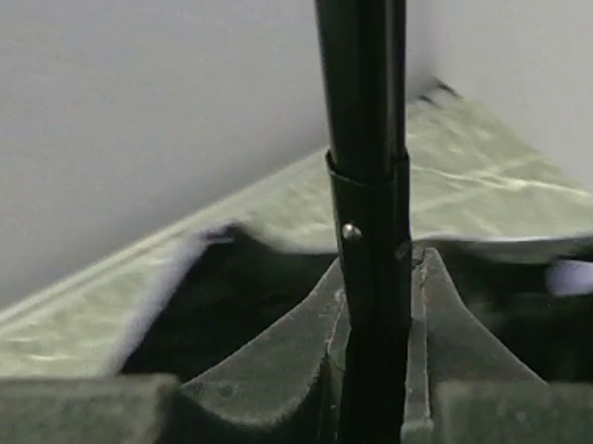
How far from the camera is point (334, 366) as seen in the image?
0.086 metres

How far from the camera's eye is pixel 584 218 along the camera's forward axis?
0.585 metres

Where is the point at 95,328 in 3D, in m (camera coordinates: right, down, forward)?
(-0.165, 0.088, 0.631)

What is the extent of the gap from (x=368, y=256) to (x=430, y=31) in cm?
69.7

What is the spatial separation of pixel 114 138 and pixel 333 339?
1.937 feet

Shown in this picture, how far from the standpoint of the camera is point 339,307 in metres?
0.106

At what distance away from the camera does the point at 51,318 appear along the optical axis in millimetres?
650

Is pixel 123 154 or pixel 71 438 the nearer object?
pixel 71 438

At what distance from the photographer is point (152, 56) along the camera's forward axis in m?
0.623

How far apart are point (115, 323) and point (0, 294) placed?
0.460 feet

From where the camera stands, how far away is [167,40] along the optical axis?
0.618 meters

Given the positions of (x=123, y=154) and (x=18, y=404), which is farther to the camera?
(x=123, y=154)

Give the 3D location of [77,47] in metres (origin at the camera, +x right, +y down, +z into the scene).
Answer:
(-0.173, -0.143, 0.590)

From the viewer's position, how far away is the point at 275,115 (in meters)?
0.716

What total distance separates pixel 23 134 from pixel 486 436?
24.99 inches

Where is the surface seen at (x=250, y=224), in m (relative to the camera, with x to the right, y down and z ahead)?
(-0.040, 0.001, 0.672)

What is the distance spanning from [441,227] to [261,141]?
21.9 cm

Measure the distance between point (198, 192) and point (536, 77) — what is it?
355 mm

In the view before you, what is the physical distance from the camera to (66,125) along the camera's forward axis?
0.628 metres

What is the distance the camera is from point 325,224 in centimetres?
65.0
